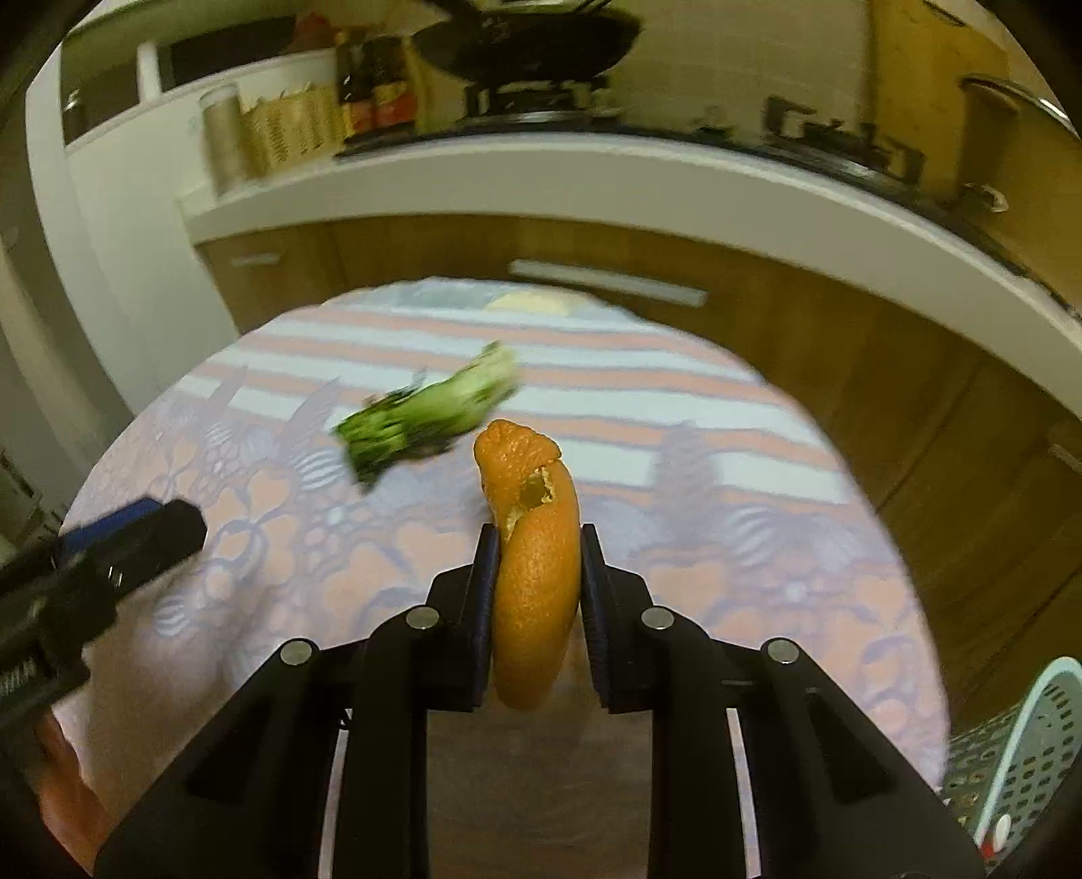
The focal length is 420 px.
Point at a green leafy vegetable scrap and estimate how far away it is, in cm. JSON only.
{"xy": [427, 420], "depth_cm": 18.2}
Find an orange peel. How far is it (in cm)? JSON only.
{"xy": [535, 568], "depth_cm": 9.0}
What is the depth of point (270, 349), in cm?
26.3
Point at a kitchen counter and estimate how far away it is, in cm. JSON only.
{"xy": [542, 183], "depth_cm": 23.8}
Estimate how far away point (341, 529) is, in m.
0.167
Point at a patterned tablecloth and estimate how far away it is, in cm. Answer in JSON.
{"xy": [744, 562], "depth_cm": 14.3}
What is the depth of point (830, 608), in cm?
12.8
